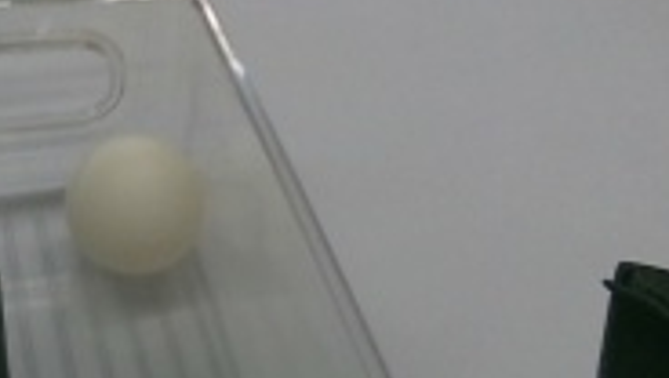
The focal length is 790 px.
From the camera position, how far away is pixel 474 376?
0.798ft

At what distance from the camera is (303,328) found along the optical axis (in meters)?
0.240

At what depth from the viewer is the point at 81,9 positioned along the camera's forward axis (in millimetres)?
211

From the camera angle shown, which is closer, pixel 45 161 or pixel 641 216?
pixel 45 161

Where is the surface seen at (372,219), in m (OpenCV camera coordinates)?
(0.012, 0.011, 0.278)

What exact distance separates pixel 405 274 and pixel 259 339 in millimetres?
57

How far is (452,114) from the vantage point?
0.328m

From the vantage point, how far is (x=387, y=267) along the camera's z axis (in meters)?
0.265

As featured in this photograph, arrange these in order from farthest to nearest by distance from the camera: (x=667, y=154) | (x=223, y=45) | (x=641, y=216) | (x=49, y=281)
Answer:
1. (x=667, y=154)
2. (x=641, y=216)
3. (x=49, y=281)
4. (x=223, y=45)

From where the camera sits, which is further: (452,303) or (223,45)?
(452,303)

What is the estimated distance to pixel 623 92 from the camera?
14.33 inches

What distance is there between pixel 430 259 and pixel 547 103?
0.110 metres

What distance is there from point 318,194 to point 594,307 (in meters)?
0.100

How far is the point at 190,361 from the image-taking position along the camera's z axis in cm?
22.2

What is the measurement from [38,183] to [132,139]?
0.133 ft

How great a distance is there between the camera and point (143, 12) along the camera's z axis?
0.719 feet

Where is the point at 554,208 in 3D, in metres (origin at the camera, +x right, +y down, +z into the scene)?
(0.079, 0.008, 0.304)

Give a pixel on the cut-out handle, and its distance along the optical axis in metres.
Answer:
(19, 81), 0.224 metres
